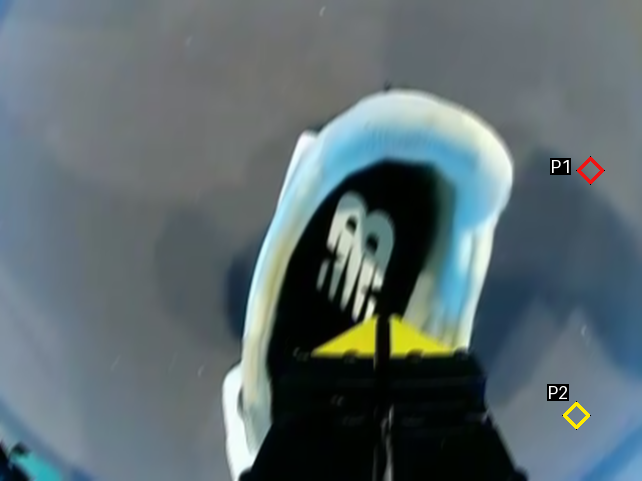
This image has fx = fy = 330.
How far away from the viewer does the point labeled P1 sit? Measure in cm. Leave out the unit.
17.6

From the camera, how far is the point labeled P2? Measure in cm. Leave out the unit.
21.1

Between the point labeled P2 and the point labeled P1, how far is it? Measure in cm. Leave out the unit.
23.0

